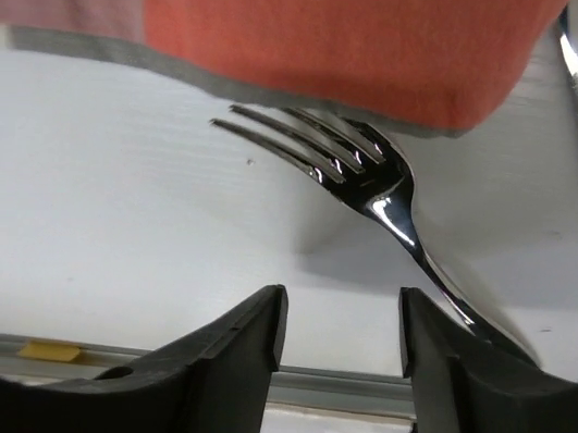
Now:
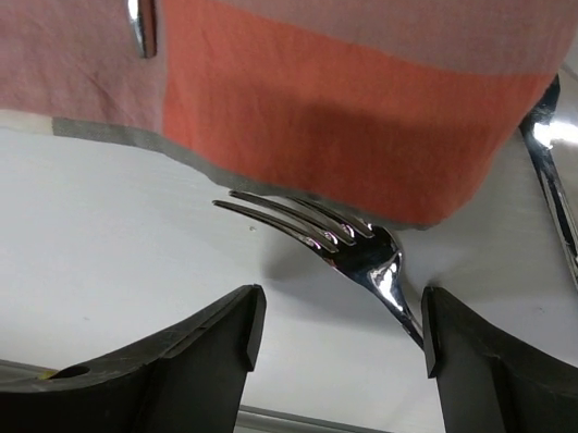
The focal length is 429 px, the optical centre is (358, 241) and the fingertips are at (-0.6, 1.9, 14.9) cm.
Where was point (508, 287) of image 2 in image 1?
[526, 211]
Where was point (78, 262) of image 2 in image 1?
[57, 215]
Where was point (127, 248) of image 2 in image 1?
[112, 193]
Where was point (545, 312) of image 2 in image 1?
[562, 237]
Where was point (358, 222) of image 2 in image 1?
[368, 144]
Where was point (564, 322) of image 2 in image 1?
out of view
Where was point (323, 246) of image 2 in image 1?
[329, 176]
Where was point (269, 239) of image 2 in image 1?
[270, 171]
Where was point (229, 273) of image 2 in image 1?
[229, 215]
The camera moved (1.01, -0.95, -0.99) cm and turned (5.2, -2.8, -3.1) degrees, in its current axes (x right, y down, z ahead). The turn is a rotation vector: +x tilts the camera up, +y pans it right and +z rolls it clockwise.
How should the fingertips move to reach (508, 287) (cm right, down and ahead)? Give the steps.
In image 1: (526, 211)
Lens distortion: small
Corrected for the turn = (526, 211) rotated by (-5.2, 2.8, 3.1) degrees = (551, 260)
Parallax in x = 551 − 508 = 43 px
Pixels from centre = 551 − 358 = 193 px
Depth = (focal length × move right − pixels from centre × move ahead) / parallax = (429 × 1.01 − 193 × (-0.99)) / 43 = (433.29 − (-191.07)) / 43 = 624.36 / 43 = 14.5 cm
Right of the camera = (x − centre x) × depth / focal length = (508 − 358) × 14.5 / 429 = 5.1 cm
Down from the camera = (y − centre y) × depth / focal length = (287 − 241) × 14.5 / 429 = 1.6 cm
From the fingertips = (right, down, depth) − fingertips = (5.1, 1.6, 14.5) − (-0.6, 1.9, 14.9) = (5.7, -0.3, -0.4) cm
Between the fingers? no
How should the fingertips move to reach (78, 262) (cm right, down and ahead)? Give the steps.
In image 1: (57, 215)
Lens distortion: small
Corrected for the turn = (57, 215) rotated by (-5.2, 2.8, 3.1) degrees = (89, 239)
Parallax in y = 239 − 262 = -23 px
Pixels from centre = 239 − 241 = -2 px
Depth = (focal length × move down − pixels from centre × move ahead) / parallax = (429 × (-0.95) − (-2) × (-0.99)) / (-23) = (-407.55 − 1.98) / (-23) = -409.53 / (-23) = 17.8 cm
Right of the camera ≈ -11.8 cm
Down from the camera ≈ 0.9 cm
From the fingertips = (right, down, depth) − fingertips = (-11.8, 0.9, 17.8) − (-0.6, 1.9, 14.9) = (-11.2, -1.0, 2.9) cm
Between the fingers? no
